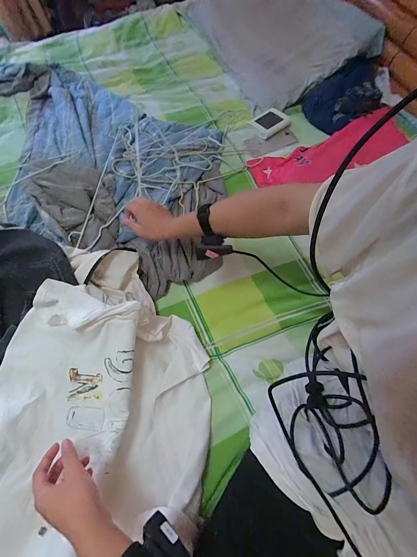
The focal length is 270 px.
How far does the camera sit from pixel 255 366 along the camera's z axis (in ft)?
1.955

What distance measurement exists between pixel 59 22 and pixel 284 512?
7.996 ft

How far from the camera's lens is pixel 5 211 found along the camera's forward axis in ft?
2.215

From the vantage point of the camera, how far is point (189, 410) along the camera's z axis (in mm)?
560

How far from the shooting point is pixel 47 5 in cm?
143.2

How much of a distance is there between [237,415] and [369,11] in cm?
99.4

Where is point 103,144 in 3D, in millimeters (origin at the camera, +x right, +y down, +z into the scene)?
(-302, -388, 740)

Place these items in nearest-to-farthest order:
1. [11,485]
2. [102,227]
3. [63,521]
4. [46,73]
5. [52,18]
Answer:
[63,521]
[11,485]
[102,227]
[46,73]
[52,18]

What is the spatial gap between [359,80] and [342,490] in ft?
3.146

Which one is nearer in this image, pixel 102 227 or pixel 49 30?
pixel 102 227

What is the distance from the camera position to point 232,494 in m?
0.499

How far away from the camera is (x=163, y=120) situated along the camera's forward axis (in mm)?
798

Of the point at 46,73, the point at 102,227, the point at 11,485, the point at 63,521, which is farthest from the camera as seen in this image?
the point at 46,73

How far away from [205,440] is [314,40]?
1067mm

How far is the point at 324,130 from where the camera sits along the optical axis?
0.795m

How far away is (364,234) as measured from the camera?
0.301m

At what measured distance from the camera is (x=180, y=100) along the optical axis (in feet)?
2.839

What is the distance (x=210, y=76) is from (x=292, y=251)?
27.97 inches

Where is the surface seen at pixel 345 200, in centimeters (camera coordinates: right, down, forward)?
(15.5, -9.0, 31.1)

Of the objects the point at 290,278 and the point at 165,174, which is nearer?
the point at 290,278

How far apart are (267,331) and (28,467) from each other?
19.72 inches

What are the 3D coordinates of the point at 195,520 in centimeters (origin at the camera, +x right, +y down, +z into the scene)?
(-2.3, 37.9, 45.0)
